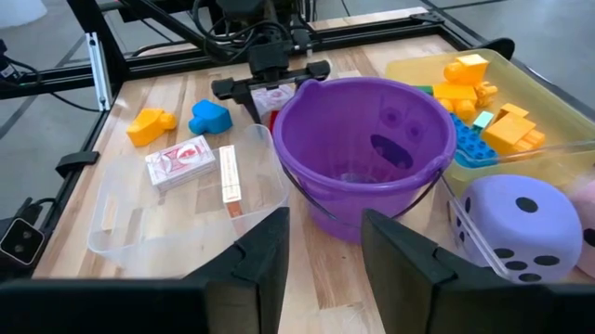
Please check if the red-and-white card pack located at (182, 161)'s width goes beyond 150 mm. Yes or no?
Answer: no
